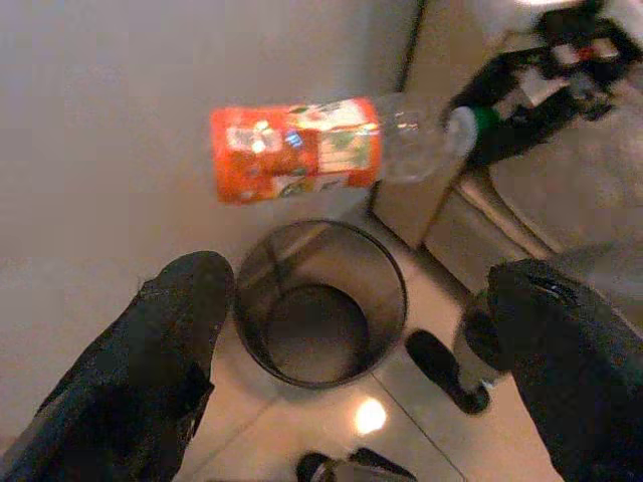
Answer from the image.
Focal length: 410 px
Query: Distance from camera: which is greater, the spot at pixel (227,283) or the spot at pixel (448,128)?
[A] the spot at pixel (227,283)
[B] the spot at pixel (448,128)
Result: [B]
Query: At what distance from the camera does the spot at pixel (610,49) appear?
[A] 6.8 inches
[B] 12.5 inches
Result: [A]
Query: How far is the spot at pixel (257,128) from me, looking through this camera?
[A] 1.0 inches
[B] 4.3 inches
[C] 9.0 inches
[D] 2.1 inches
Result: [C]
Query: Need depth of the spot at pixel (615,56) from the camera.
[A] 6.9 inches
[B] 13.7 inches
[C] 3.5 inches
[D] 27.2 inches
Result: [A]
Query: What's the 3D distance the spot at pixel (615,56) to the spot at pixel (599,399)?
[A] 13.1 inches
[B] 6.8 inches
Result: [B]
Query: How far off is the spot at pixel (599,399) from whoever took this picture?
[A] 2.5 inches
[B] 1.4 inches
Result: [A]
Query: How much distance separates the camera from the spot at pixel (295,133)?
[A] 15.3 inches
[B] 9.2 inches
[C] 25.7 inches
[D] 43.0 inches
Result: [B]
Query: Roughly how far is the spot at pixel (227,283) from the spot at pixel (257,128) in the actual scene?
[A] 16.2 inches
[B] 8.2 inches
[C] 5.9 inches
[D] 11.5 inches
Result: [C]
